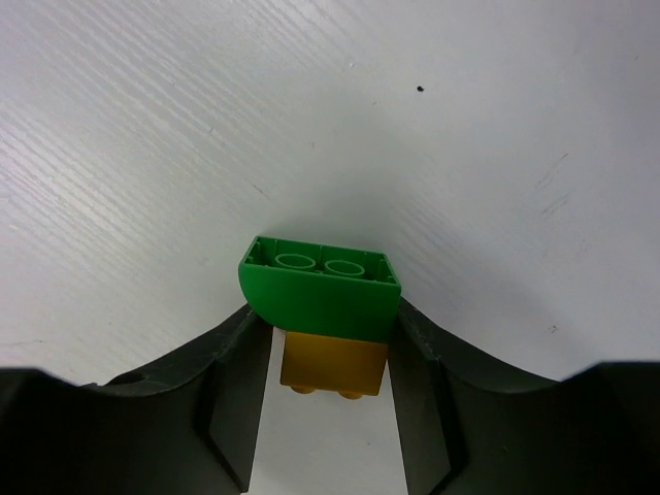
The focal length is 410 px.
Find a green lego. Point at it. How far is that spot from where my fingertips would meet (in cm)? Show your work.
Where the fingertips would meet: at (326, 302), depth ~ 14.9 cm
Green lego: at (317, 289), depth ~ 11.5 cm
Ahead = object depth - fingertip depth = 11.5 - 14.9 = -3.4 cm
Right of the fingertips ~ -0.3 cm
Down from the fingertips ~ -0.8 cm
Straight-line distance = sqrt(ahead**2 + right**2 + down**2) = sqrt((-3.4)**2 + (-0.3)**2 + (-0.8)**2) = 3.5 cm
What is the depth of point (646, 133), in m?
0.135
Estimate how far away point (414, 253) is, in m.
0.146
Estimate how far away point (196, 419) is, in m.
0.070
